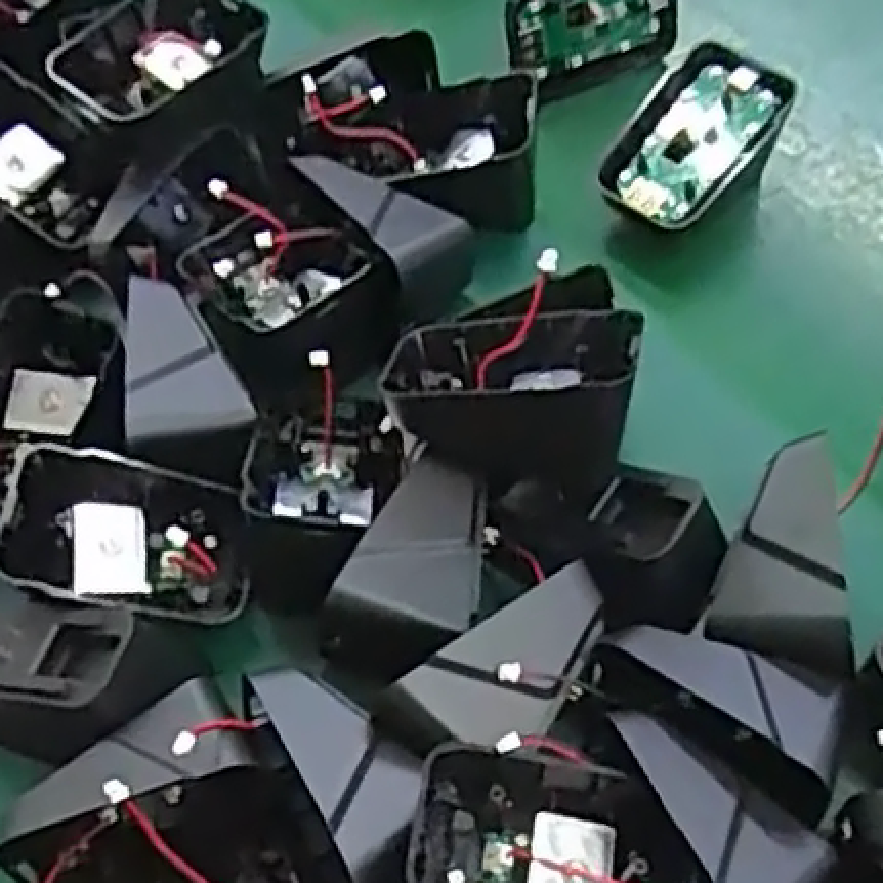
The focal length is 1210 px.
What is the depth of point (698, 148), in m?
0.412
